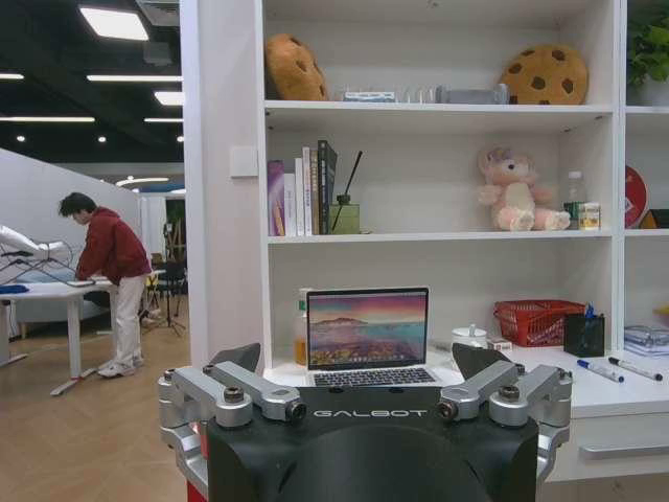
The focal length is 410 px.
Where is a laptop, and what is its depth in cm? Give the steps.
Location: (366, 334)
Edges: (307, 339), (426, 335)
Apparent span = √((426 − 307)² + (339 − 335)²) = 119 px
Real span ≈ 29.6 cm
Distance = focal length × real span ÷ apparent span = 410 × 29.6 ÷ 119 = 102.0 cm
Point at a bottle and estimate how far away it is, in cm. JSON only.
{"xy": [577, 198], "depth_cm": 124.0}
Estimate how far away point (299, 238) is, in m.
1.057
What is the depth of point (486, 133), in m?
1.328
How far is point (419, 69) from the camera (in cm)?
132.2
